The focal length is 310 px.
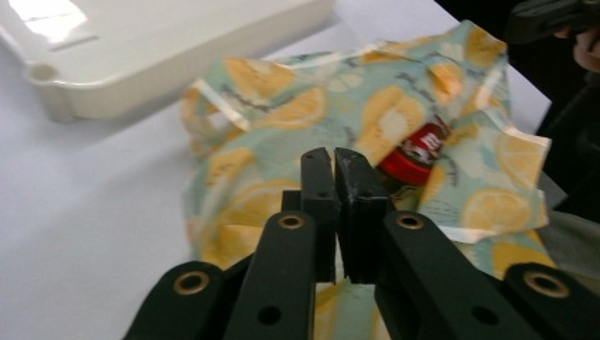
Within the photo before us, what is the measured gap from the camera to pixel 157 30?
0.266 metres

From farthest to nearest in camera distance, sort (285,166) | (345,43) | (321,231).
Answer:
(345,43), (285,166), (321,231)

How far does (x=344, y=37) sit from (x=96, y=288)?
338 mm

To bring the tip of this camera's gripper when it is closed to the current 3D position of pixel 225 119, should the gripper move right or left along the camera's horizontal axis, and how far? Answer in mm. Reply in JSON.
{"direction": "left", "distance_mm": 54}

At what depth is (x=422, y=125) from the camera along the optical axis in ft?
0.670

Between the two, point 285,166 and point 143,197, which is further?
point 143,197

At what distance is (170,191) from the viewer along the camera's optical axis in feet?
0.673

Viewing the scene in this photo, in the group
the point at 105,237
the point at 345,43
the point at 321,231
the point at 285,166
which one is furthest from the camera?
the point at 345,43

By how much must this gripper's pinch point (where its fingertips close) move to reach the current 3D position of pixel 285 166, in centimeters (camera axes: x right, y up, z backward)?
(-1.7, 0.8, -3.5)

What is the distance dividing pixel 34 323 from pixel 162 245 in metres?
0.067

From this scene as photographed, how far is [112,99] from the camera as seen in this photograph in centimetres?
19.9

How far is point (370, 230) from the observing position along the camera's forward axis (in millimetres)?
81

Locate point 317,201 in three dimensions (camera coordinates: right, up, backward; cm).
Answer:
(0.5, -0.8, -8.0)

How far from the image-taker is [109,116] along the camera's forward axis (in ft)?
0.695

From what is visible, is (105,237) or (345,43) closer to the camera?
(105,237)

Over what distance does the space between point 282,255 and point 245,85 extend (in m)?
0.143

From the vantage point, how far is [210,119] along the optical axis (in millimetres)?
182

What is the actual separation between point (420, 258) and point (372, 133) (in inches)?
4.33

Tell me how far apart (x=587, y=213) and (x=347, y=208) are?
0.469 m

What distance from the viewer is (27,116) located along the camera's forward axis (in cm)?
19.6

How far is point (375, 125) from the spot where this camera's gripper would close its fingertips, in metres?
0.069

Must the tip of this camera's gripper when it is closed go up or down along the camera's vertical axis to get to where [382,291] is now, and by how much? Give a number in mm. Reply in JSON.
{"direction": "down", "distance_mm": 24}

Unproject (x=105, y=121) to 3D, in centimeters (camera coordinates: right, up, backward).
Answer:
(-13.5, 3.4, -21.2)

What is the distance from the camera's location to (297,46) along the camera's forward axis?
324mm

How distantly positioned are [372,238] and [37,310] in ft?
0.580

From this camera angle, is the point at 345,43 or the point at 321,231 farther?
the point at 345,43

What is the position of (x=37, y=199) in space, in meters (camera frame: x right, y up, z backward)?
(-0.152, -0.017, -0.177)
